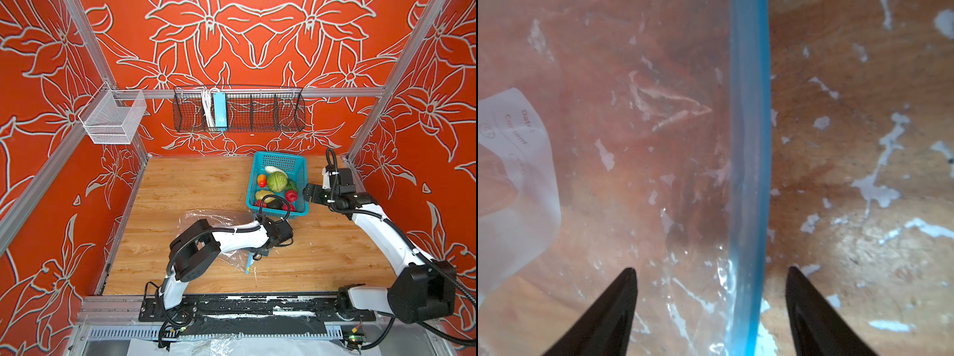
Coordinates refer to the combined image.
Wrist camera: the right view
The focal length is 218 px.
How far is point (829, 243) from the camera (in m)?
0.10
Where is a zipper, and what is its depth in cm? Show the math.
Location: (748, 136)
Endpoints: (731, 162), (771, 163)
Apparent size = √((771 - 731)² + (163 - 162)²) = 40 px
Physical size ≈ 2.0 cm
Depth = focal length × physical size / apparent size = 218 × 2.0 / 40 = 10.9 cm
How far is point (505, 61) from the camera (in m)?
0.15
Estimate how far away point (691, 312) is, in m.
0.13
